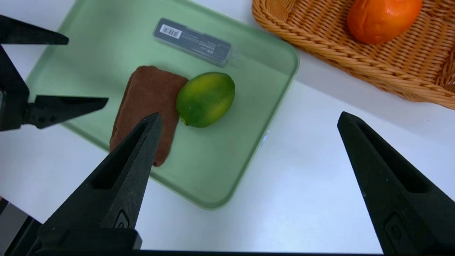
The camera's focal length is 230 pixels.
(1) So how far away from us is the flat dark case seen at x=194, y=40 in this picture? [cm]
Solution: 35.2cm
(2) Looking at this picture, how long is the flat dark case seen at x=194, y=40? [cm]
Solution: 12.5cm
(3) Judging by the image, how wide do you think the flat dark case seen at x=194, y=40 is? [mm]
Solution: 35mm
